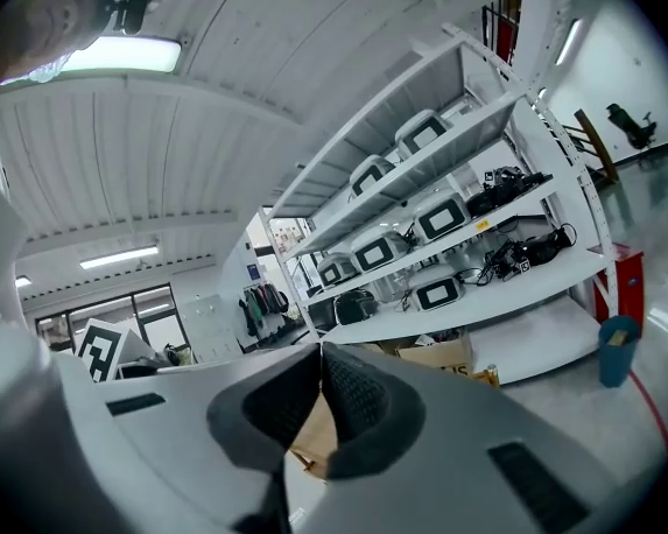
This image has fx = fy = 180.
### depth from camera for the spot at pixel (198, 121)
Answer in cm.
Approximately 106.7 centimetres.

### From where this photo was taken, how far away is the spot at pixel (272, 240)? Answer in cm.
About 151.3 centimetres.

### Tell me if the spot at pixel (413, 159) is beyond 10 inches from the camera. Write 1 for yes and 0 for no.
1

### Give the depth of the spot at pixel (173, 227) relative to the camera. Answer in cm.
191.8 centimetres from the camera.

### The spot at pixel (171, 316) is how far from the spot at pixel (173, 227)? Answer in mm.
About 2290 millimetres apart.

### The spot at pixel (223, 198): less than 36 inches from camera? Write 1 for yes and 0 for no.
0

